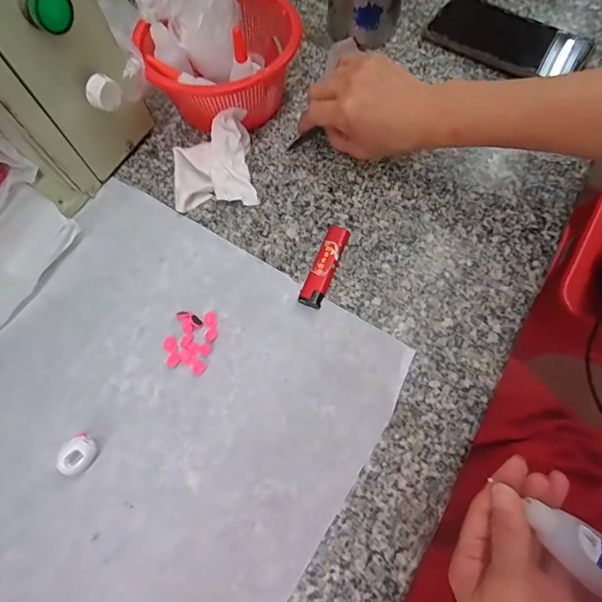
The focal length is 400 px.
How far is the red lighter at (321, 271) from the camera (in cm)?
33.5
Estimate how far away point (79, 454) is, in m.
0.27
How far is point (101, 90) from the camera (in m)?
0.32
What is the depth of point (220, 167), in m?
0.34
